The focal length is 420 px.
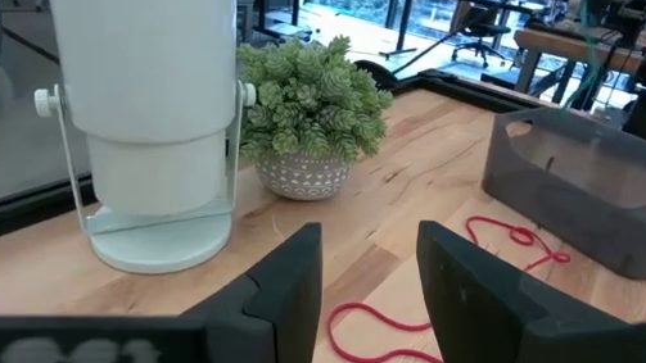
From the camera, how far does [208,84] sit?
0.827 ft

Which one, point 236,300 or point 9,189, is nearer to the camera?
point 236,300

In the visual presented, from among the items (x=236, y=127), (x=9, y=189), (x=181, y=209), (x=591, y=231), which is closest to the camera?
(x=181, y=209)

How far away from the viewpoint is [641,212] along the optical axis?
1.070 ft

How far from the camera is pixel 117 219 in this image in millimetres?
313

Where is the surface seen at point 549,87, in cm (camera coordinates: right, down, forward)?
(121.6, -50.4, 217.4)

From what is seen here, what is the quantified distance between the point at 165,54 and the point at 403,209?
0.261m

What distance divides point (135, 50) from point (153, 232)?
0.469 ft

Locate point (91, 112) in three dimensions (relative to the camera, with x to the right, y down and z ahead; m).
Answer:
(-0.131, -0.040, 0.238)

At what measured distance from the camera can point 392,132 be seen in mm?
570

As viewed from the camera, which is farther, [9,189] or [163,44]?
[9,189]

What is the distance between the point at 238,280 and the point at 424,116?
60.6cm

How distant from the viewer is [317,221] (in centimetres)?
37.3

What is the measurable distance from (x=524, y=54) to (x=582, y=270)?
1.596 meters

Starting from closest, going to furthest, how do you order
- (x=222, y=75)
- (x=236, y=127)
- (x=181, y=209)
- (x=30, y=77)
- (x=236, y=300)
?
(x=236, y=300) < (x=222, y=75) < (x=181, y=209) < (x=236, y=127) < (x=30, y=77)

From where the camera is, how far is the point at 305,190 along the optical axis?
37.2 cm

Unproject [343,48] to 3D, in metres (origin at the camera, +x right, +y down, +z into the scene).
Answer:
(0.018, -0.115, 0.356)

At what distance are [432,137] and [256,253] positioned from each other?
1.099 feet

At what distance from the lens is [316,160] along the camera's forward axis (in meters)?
0.351

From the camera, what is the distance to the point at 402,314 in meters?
0.288

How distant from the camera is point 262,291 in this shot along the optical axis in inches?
2.72

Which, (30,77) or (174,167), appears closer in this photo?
(174,167)

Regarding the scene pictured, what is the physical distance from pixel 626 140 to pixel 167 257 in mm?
472
